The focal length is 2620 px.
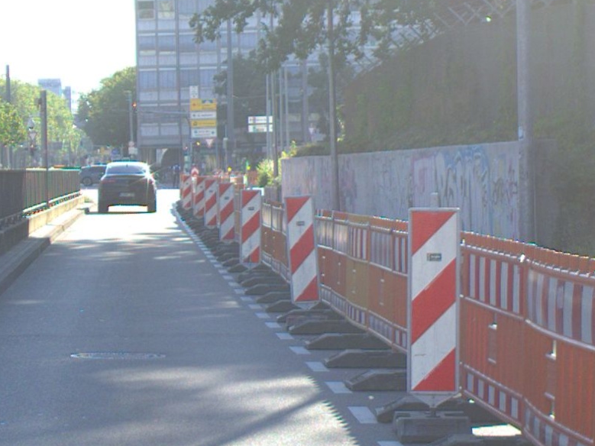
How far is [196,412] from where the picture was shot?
16.6 meters

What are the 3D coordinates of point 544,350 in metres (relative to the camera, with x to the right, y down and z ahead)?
(1.28, 0.66, 13.70)

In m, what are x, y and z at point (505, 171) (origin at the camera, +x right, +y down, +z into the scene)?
(2.69, -0.66, 34.09)

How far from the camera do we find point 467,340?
14780 mm

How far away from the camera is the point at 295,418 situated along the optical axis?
16.3m

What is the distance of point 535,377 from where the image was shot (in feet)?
46.3

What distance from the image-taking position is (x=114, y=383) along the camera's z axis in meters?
18.7

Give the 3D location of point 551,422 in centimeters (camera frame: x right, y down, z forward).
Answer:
(128, 100, 1328)

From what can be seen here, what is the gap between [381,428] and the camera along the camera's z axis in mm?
15289

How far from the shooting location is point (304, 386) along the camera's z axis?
18685mm

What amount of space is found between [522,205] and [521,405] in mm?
18318

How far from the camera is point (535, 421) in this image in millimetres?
13804

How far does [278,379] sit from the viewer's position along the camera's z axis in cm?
1916
